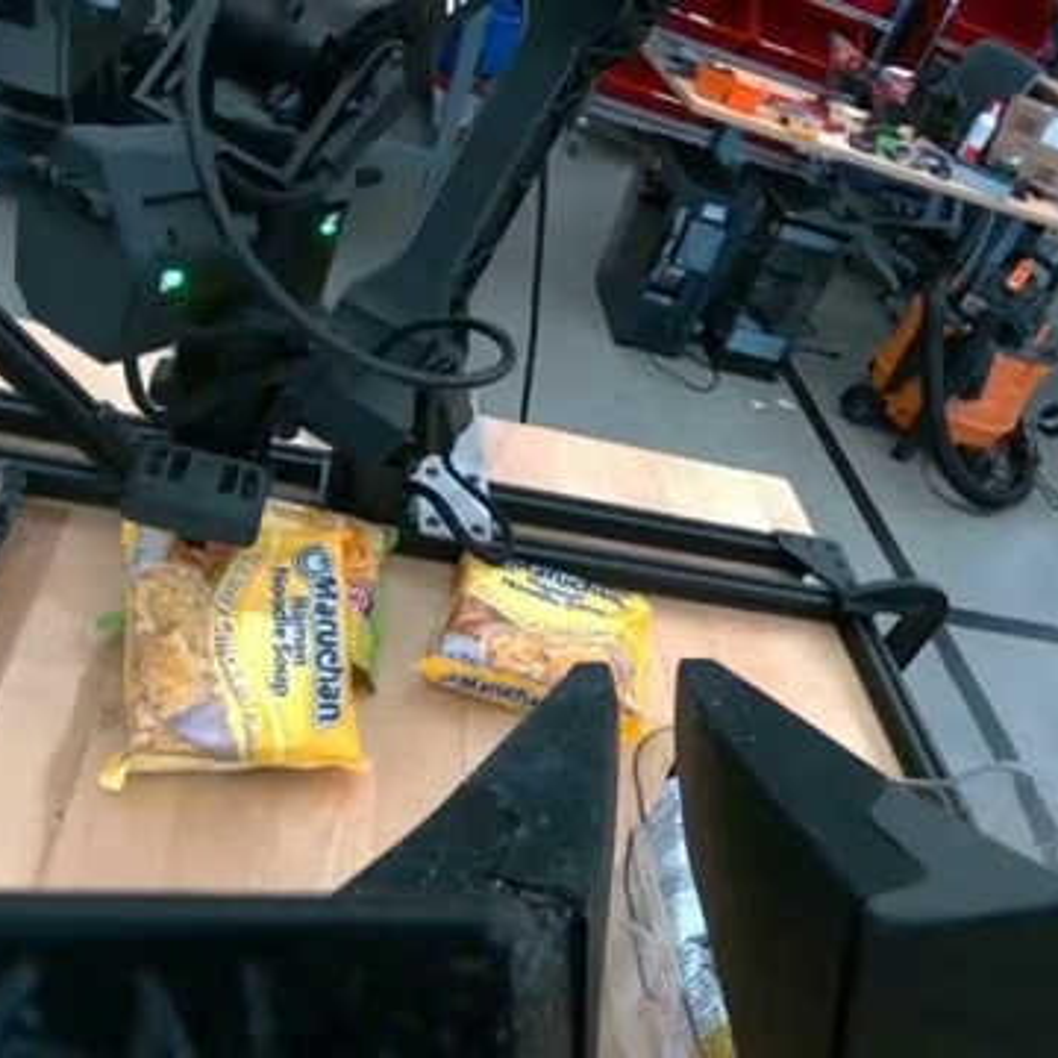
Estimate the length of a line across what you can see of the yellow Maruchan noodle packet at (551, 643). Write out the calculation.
Actual size ~ 12.3 cm
Endpoints: (450, 618), (647, 667)
Size in pixels = sqrt((647 - 450)**2 + (667 - 618)**2) = 203 px
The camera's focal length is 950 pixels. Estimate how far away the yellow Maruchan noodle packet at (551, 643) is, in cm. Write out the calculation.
Depth = focal length * actual size / size in pixels = 950 * 12.3 / 203 = 57.6 cm
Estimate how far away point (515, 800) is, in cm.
7.0
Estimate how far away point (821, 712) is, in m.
0.641
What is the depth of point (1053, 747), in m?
2.122
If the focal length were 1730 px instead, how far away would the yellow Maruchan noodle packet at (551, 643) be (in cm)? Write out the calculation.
Depth = focal length * actual size / size in pixels = 1730 * 12.3 / 203 = 104.8 cm
